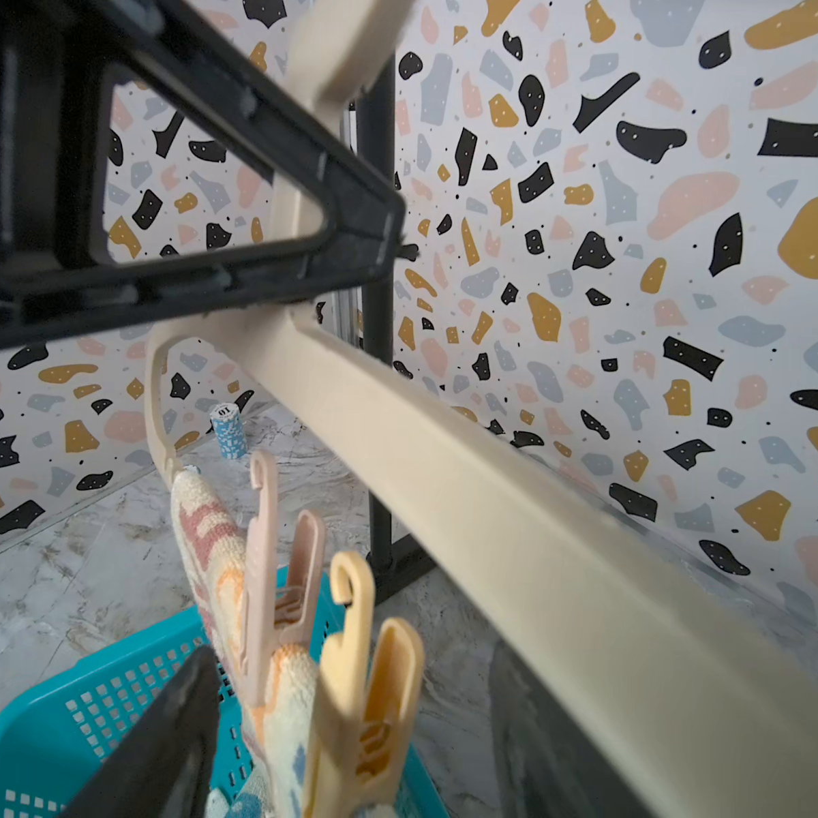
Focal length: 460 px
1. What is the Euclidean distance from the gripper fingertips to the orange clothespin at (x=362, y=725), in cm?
1.0 cm
